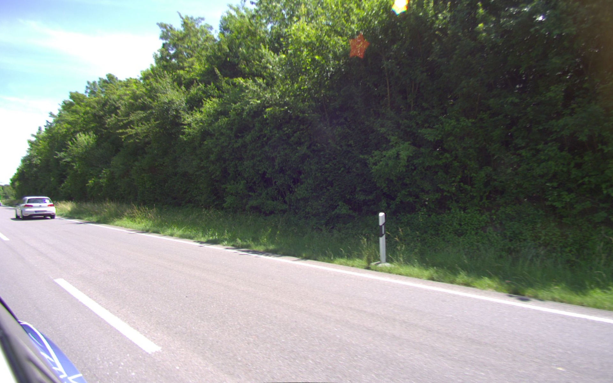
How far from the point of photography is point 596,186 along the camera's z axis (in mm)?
8380

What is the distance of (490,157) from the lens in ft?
32.0

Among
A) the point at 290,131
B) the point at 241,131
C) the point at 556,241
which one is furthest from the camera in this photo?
the point at 241,131

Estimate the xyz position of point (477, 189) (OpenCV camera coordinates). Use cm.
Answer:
(518, -2, 941)

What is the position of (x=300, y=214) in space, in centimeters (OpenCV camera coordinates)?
(-4, 105, 1406)

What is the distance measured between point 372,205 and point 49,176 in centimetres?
6140

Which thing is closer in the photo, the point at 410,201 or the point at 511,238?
the point at 511,238

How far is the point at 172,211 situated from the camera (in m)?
20.4

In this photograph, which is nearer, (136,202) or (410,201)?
(410,201)

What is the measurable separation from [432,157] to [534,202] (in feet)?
9.71

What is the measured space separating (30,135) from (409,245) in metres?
75.5

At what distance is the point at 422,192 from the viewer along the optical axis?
33.9ft

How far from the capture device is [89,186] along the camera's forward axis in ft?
105

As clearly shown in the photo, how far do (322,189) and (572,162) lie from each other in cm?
784

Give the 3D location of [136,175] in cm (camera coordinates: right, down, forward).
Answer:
(-1293, -111, 2496)

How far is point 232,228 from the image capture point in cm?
1254

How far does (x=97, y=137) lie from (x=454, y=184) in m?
43.4

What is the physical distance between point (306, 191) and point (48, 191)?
53.4m

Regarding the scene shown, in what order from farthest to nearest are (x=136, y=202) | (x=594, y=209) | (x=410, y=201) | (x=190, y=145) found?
(x=136, y=202)
(x=190, y=145)
(x=410, y=201)
(x=594, y=209)

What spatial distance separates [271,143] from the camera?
16.6m

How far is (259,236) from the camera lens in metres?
11.8

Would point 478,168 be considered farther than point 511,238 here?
Yes

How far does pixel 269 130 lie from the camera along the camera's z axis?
14.4 m
